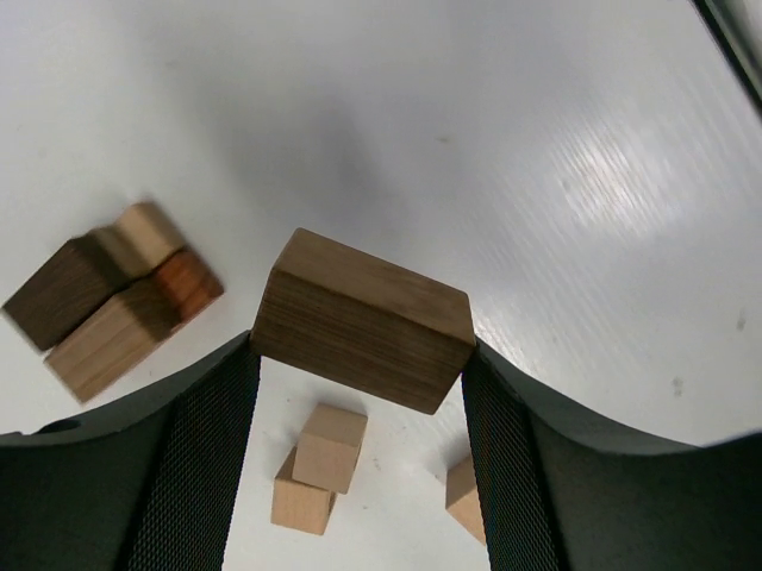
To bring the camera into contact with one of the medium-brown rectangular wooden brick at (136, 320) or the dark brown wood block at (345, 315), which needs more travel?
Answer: the medium-brown rectangular wooden brick
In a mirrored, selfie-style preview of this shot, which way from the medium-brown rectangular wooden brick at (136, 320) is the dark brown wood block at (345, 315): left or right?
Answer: left
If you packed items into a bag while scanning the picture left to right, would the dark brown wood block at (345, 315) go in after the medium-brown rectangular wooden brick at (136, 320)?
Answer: yes
